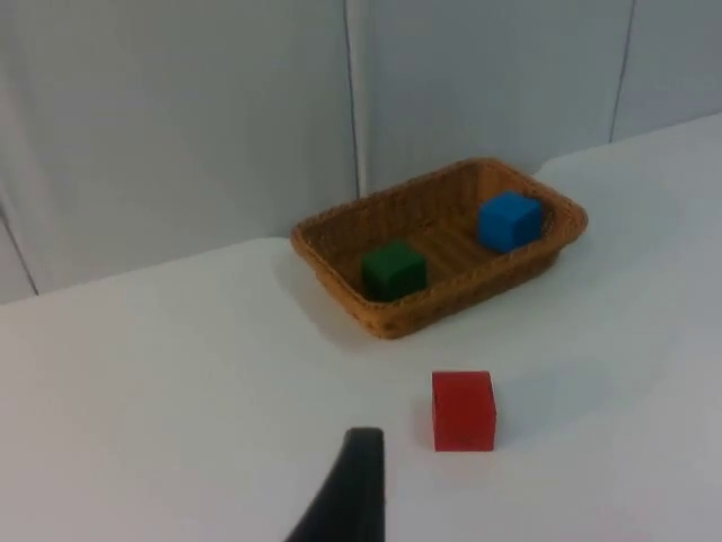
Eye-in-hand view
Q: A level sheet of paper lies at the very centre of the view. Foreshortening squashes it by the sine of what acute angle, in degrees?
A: 36
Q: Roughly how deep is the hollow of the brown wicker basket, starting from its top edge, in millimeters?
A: 54
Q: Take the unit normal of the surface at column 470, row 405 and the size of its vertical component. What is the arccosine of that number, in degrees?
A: 4
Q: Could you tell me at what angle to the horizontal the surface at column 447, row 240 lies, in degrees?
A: 0
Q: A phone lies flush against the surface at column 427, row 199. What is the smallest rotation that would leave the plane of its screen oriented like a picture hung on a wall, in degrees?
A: 17
